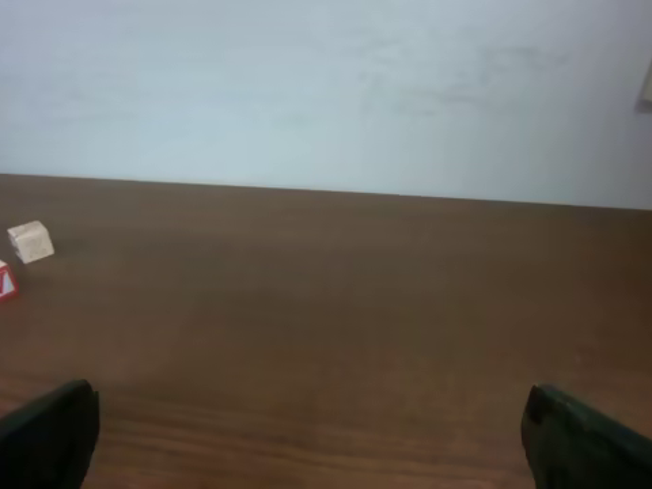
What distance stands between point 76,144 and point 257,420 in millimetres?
529

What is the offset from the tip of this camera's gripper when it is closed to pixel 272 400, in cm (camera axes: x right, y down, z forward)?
(-3.4, 7.4, 21.1)

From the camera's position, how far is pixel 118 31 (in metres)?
0.545

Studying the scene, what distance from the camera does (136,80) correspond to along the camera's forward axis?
1.880 feet

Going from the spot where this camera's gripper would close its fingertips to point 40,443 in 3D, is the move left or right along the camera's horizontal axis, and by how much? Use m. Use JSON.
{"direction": "left", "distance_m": 0.045}

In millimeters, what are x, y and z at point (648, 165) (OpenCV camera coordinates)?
(420, -104, 586)

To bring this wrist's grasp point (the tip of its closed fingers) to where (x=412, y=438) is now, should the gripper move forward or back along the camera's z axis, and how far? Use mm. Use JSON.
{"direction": "forward", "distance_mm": 190}

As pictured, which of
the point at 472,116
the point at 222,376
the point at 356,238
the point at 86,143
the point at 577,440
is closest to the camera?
the point at 577,440

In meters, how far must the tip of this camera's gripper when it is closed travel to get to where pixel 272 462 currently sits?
0.199

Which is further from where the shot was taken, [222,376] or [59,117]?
[59,117]

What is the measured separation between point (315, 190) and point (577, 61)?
358 mm

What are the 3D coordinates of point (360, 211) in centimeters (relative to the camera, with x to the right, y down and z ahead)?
(4.5, -4.4, 57.9)

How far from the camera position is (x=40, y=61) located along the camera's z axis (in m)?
0.568

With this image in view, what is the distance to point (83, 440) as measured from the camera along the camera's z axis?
88mm

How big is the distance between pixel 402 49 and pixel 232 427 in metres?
0.461

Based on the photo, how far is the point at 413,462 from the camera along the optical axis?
0.883ft

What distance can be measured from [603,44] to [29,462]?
64.1 cm

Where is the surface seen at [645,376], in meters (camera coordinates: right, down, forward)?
(0.242, 0.100, 0.341)

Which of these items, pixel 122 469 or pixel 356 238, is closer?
pixel 122 469

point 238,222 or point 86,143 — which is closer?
point 238,222

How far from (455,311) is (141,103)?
48.3 centimetres

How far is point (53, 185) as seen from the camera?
619mm

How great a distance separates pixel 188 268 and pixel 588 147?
521mm

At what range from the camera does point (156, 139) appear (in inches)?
24.10

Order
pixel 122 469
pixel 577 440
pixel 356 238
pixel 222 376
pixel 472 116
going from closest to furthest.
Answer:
pixel 577 440
pixel 122 469
pixel 222 376
pixel 356 238
pixel 472 116

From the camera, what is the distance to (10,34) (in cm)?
55.3

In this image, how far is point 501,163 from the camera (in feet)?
1.960
